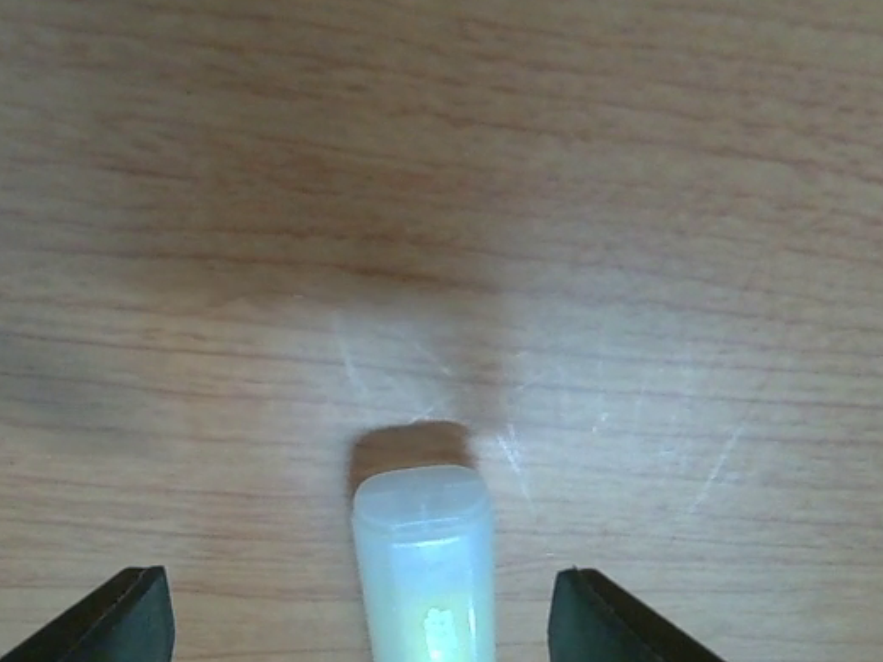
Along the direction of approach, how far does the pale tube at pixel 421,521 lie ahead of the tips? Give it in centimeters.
1.1
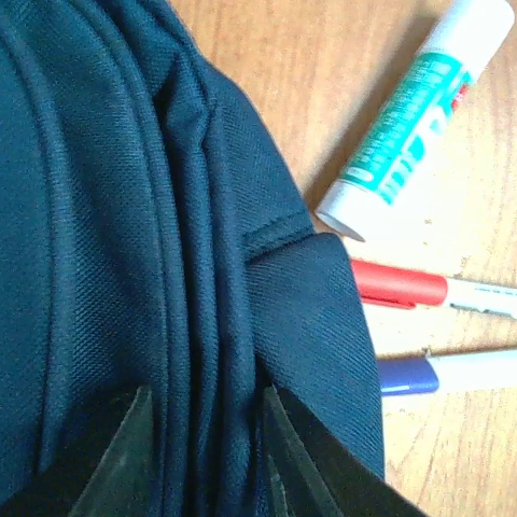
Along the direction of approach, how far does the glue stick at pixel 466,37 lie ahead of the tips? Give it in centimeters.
7.6
